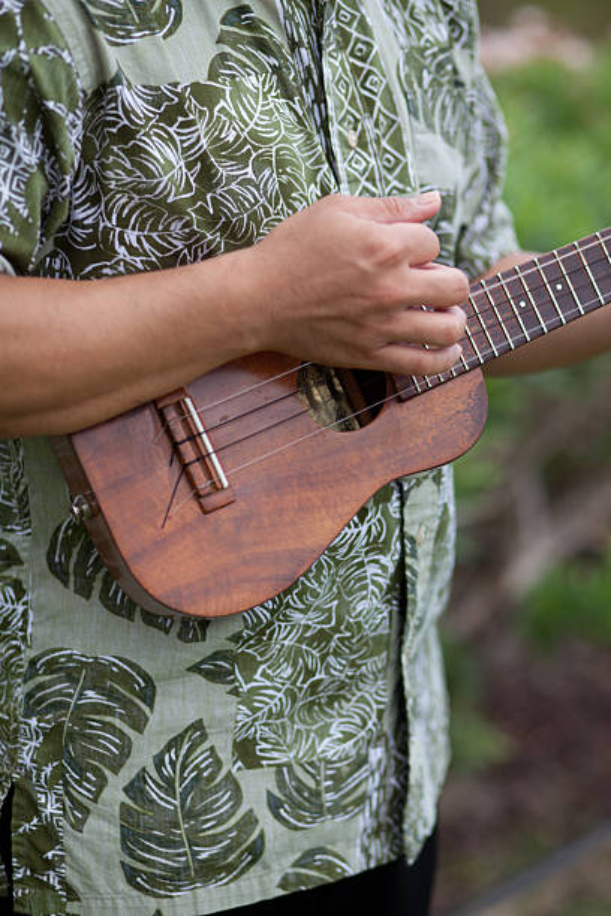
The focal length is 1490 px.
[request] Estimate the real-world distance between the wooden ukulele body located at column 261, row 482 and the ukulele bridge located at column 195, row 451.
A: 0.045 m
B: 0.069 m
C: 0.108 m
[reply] A
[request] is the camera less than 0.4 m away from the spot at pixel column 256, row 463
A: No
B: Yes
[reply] A
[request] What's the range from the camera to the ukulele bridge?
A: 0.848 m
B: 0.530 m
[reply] A
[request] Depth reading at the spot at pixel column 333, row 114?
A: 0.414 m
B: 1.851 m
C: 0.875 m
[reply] C
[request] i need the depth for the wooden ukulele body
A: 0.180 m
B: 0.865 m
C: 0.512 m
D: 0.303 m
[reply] B
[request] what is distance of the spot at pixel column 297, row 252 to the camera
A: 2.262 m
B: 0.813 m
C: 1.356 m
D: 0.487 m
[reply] B
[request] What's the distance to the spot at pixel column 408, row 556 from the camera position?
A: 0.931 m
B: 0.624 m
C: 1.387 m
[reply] A
